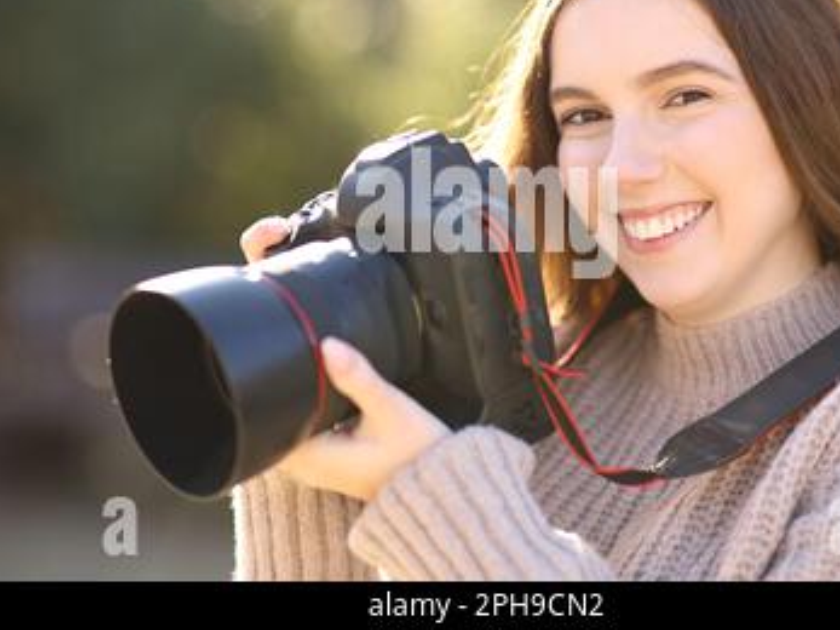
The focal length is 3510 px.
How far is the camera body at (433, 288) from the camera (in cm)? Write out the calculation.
Opposite edges: (441, 132), (441, 421)
Real size: about 14.5 cm
Size in the image = 421 - 132 = 289 px
Distance = focal length * real size / size in the image = 3510 * 14.5 / 289 = 176.1 cm
